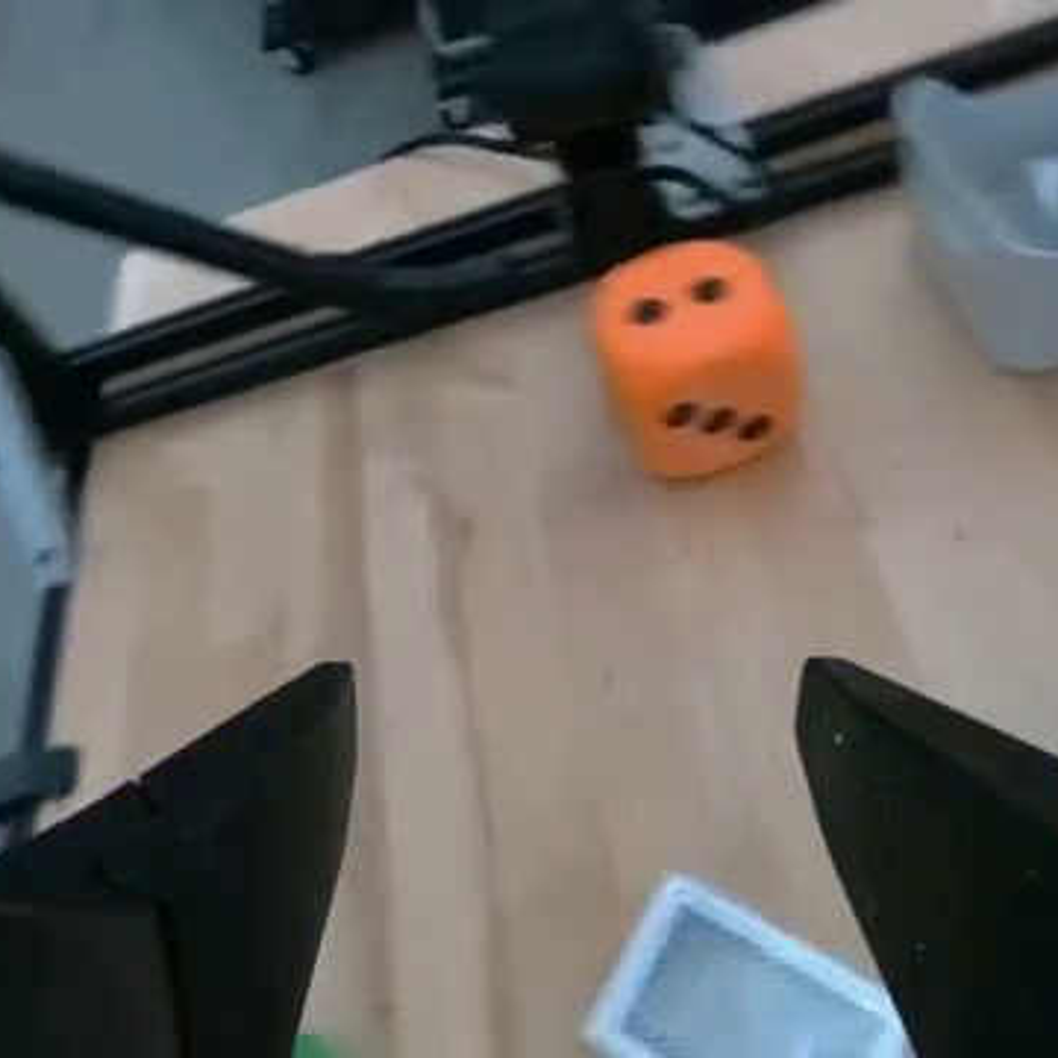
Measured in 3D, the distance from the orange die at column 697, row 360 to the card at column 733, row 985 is 9.6 in.
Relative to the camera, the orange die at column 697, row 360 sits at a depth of 15.9 in.
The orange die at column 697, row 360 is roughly 3.3 in across.
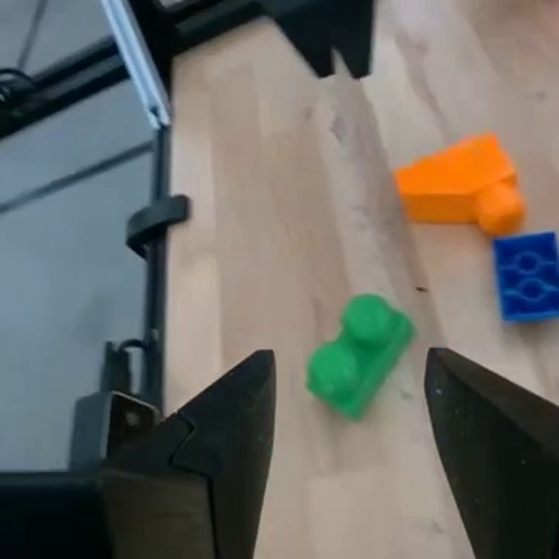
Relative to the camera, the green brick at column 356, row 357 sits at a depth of 10.3 in.
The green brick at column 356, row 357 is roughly 1.4 in across.
